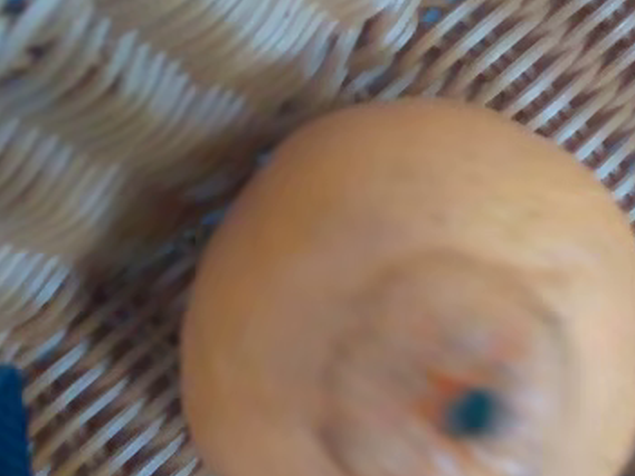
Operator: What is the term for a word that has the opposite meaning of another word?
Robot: A word with the opposite meaning of another is called an antonym.
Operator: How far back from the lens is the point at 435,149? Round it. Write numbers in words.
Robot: Sixteen centimetres.
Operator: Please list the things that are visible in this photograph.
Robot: A round orange object and woven wicker
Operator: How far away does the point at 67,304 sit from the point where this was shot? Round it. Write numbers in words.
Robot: Twenty-two centimetres.
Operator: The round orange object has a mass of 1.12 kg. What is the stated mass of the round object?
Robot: 1.12 kg
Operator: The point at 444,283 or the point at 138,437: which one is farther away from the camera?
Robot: The point at 138,437.
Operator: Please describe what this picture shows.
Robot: The picture shows a blurry close-up of a round, pale orange object with a dark greenish spot, resting on woven wicker.
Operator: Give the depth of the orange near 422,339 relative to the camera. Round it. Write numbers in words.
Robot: Fifteen centimetres.
